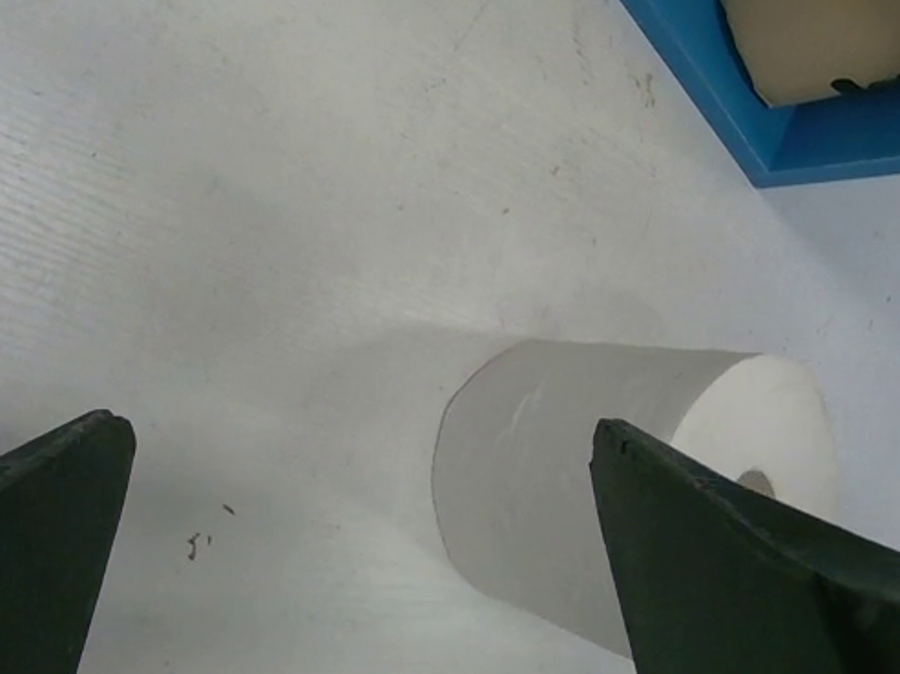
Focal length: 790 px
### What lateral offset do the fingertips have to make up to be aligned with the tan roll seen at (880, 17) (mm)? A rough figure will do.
Close to 212 mm right.

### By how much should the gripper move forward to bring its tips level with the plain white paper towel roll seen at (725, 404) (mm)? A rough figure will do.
About 60 mm, forward only.

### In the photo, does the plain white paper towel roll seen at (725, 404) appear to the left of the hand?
No

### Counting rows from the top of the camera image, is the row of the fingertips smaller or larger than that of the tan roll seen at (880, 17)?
The row number is larger for the fingertips.

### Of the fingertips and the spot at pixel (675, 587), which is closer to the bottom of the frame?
The spot at pixel (675, 587) is nearer the bottom of the frame than the fingertips.

